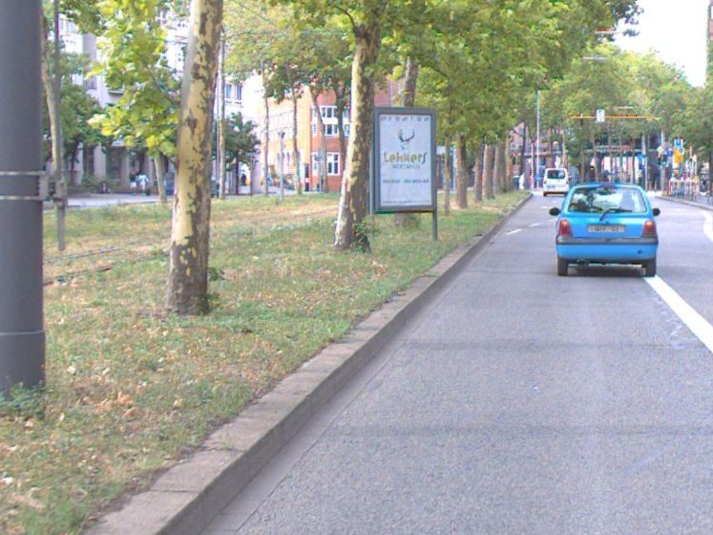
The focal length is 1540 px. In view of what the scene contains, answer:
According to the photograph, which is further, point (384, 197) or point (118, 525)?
point (384, 197)

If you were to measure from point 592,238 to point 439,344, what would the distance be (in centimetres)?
931

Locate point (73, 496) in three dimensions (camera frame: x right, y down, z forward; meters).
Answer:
(-1.13, 0.88, 6.56)

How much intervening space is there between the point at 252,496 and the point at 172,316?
6.27m

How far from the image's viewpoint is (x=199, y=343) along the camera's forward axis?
12106 millimetres

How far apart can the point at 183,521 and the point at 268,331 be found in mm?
6311

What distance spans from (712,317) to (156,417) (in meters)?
9.38

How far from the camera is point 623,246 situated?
74.4ft

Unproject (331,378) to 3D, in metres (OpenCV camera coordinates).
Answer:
(-0.16, 0.71, 10.62)

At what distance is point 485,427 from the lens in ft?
30.7

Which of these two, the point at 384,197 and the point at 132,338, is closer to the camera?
the point at 132,338

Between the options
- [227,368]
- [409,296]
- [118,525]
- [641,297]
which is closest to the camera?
[118,525]

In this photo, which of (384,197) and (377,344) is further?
(384,197)

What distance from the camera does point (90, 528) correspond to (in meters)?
6.14

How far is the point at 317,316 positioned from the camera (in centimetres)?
1399

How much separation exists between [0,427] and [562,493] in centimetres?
282

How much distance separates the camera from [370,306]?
15486 millimetres

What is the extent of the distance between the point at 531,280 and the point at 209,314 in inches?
373

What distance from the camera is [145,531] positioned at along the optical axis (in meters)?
6.21

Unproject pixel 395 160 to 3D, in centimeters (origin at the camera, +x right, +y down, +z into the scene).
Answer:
(77, -198, 3027)

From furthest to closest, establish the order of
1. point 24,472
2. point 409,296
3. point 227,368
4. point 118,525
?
1. point 409,296
2. point 227,368
3. point 24,472
4. point 118,525

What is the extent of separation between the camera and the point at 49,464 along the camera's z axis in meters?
7.10

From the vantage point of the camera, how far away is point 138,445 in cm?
774
